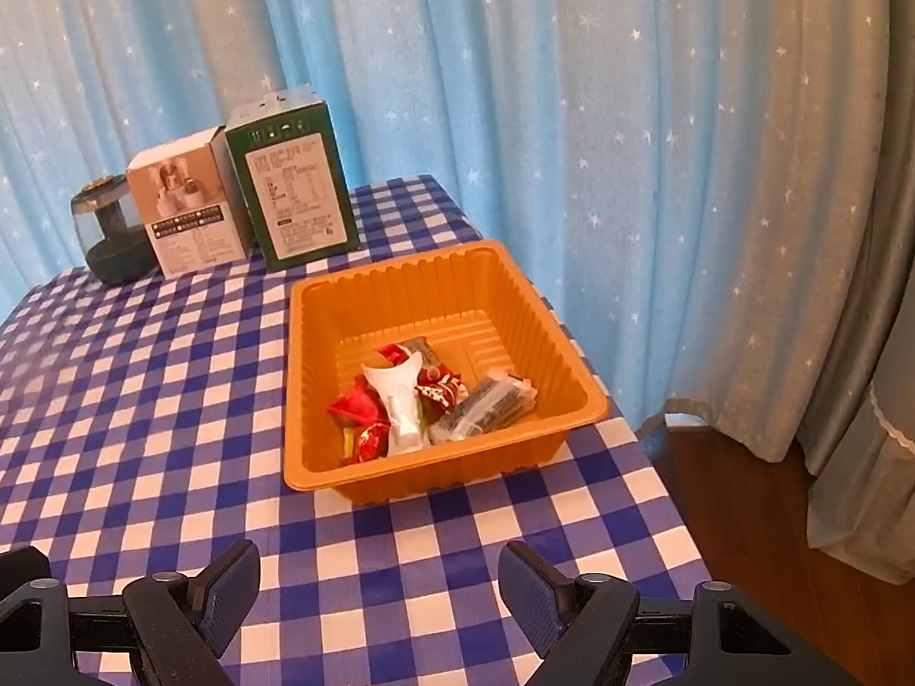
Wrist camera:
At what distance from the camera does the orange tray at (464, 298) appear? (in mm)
~551 mm
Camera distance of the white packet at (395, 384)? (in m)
~0.441 m
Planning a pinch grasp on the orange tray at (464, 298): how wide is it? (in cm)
~21.7 cm
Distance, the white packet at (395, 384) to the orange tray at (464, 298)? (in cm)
~16.3 cm
